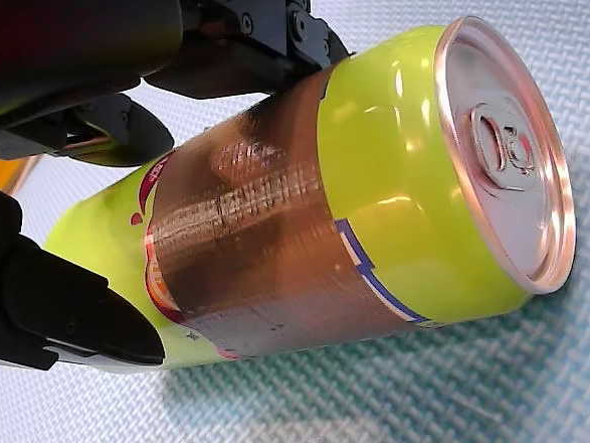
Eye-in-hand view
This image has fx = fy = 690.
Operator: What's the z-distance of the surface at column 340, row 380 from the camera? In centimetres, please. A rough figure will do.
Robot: 17
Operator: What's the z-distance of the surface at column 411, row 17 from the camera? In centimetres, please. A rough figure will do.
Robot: 24
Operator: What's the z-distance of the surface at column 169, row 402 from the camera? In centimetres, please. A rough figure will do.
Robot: 21
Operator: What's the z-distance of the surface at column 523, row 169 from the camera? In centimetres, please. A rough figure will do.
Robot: 13
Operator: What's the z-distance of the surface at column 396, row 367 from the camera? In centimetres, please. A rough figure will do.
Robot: 16
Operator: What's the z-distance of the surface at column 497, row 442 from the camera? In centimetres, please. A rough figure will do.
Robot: 13
